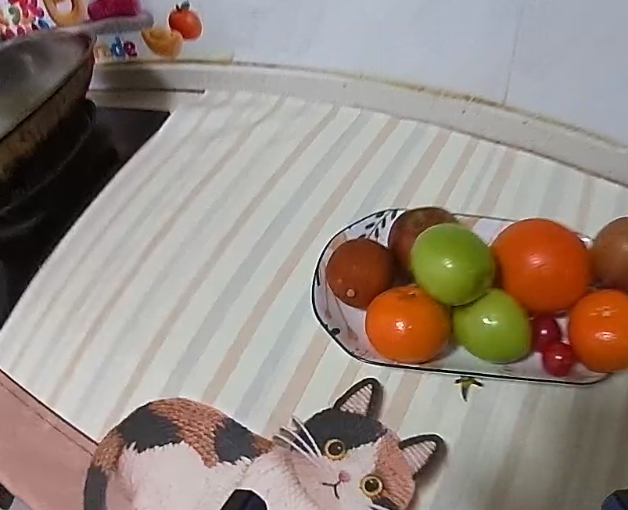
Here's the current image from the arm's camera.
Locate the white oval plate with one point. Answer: (342, 331)
